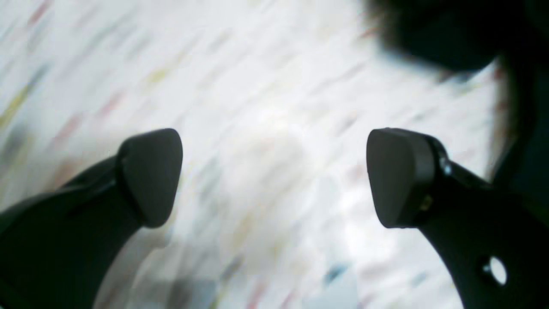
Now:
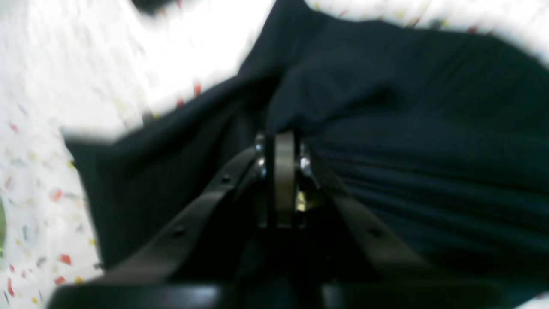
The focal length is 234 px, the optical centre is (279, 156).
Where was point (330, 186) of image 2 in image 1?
on the gripper
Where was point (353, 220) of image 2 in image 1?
on the gripper
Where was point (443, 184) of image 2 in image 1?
out of view
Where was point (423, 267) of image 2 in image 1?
on the gripper
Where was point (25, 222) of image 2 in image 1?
out of view
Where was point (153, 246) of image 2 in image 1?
on the gripper
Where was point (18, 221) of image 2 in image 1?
out of view
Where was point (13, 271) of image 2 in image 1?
out of view
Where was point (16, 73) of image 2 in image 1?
out of view
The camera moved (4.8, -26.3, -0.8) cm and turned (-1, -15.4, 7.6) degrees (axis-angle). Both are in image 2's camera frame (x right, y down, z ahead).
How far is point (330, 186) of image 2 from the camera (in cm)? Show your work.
Match in image 1: it moves with the camera, so can't triangulate
Depth by eye ≈ 8.1 cm
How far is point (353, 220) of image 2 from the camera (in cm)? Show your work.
Match in image 1: it moves with the camera, so can't triangulate
Depth by eye ≈ 6.6 cm
